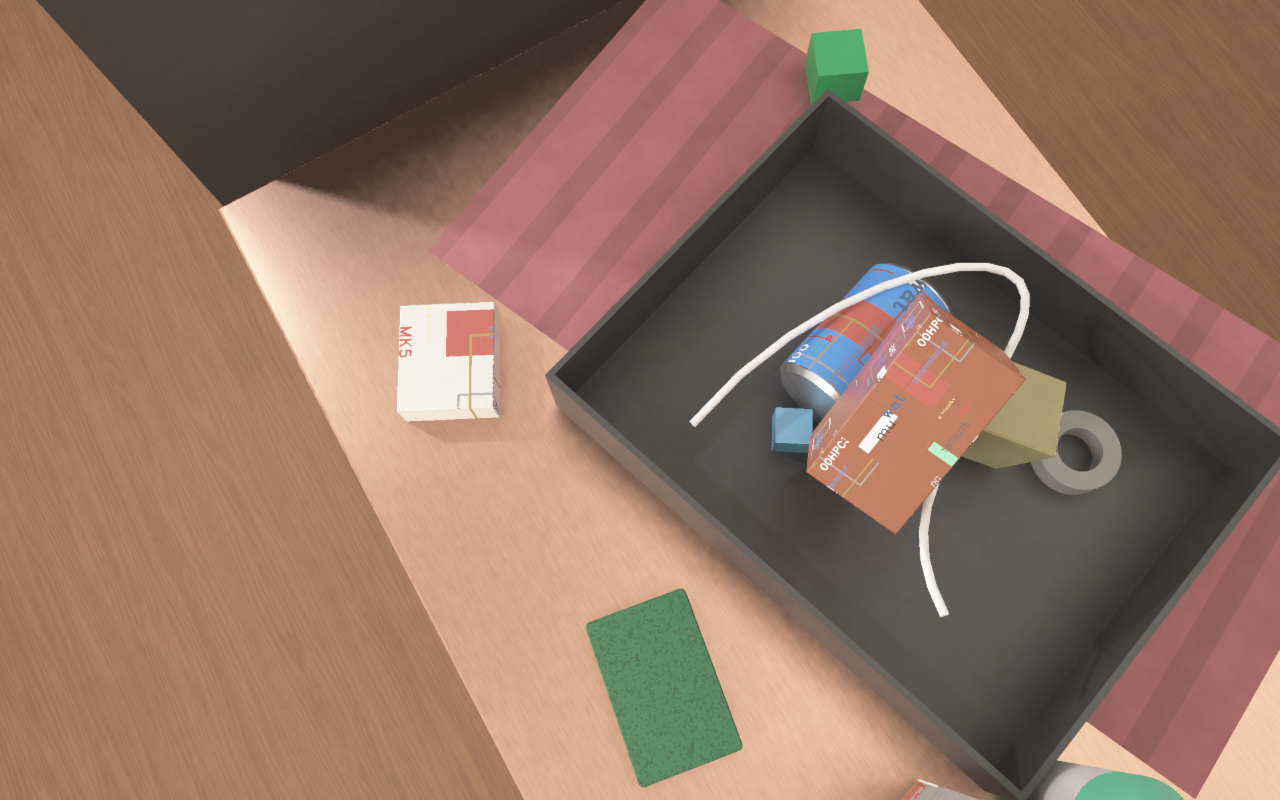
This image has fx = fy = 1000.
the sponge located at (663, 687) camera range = 660 mm.
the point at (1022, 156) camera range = 801 mm.
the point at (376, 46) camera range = 837 mm.
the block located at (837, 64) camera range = 782 mm.
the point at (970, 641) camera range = 693 mm.
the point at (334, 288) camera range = 783 mm.
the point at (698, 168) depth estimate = 804 mm.
